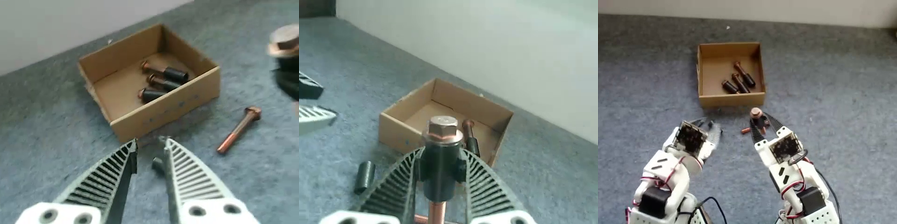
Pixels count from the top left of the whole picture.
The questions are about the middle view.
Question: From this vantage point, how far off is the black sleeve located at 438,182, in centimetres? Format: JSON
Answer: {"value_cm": 10.9}

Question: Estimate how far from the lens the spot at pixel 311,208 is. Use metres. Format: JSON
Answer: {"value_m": 0.203}

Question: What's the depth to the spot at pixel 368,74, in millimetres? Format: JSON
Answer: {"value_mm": 434}

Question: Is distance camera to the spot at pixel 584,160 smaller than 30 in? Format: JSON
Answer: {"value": true}

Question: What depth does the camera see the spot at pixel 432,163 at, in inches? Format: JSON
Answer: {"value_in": 4.2}

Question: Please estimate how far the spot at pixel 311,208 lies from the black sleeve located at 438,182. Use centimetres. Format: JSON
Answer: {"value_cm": 17.0}

